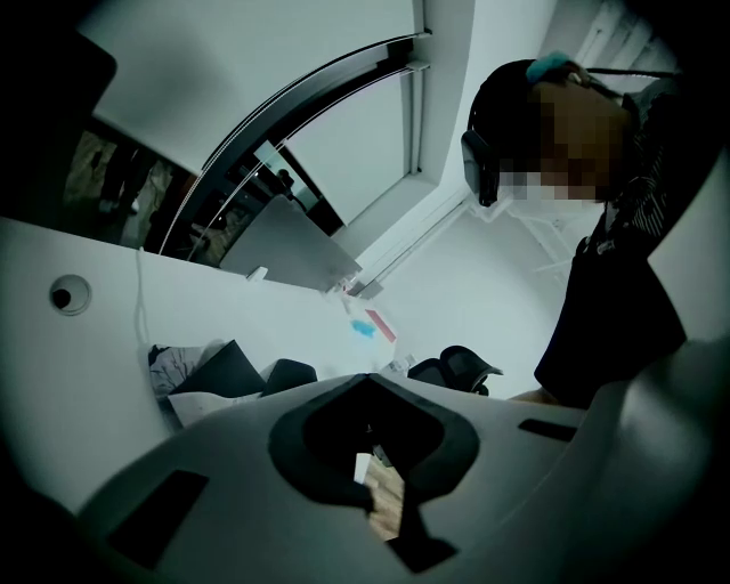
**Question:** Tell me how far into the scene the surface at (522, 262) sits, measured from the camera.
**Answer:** About 182 centimetres from the camera.

